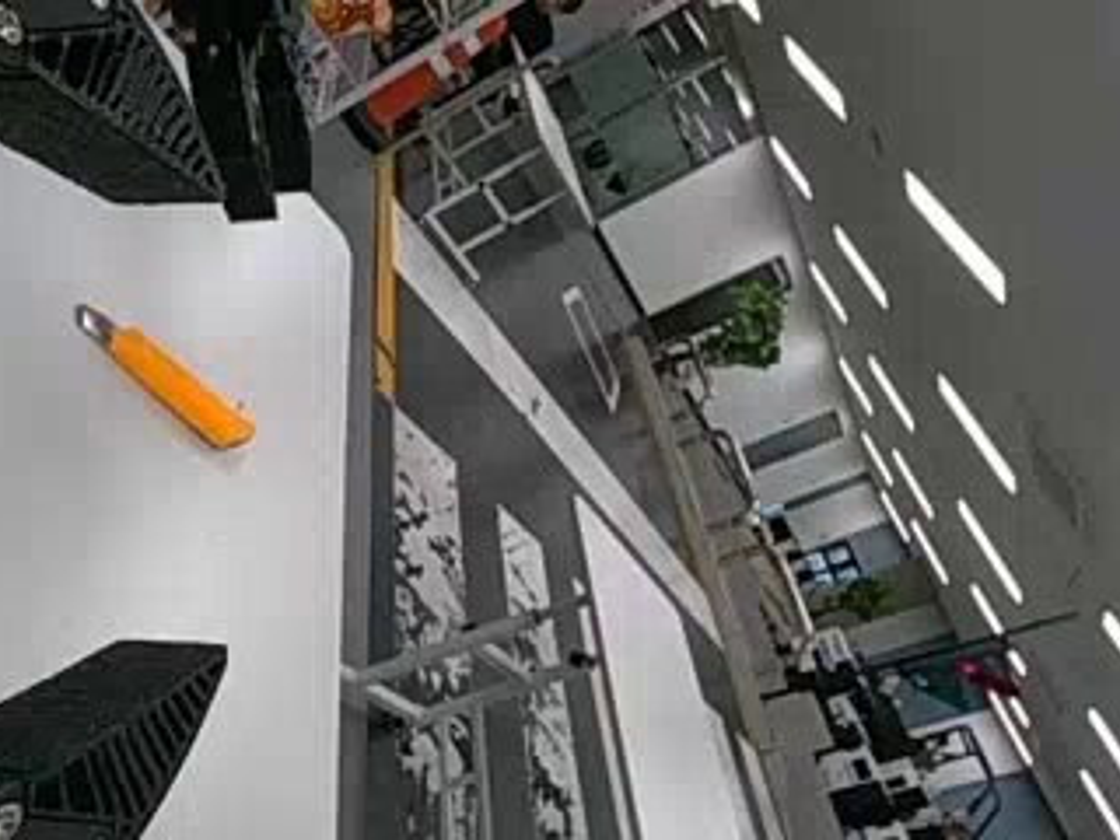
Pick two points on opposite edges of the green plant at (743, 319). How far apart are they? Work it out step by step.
True span ≈ 80.6 cm
Opposite edges: (743, 285), (743, 362)
Span in the image = 362 - 285 = 77 px
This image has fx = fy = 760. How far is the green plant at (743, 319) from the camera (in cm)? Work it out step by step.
Depth = focal length × true span / span in the image = 760 × 80.6 / 77 = 795.5 cm
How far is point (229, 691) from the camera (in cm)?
49.1
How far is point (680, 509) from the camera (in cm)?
700.6
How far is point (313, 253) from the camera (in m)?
0.86
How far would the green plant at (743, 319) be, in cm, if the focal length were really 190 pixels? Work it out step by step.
Depth = focal length × true span / span in the image = 190 × 80.6 / 77 = 198.9 cm
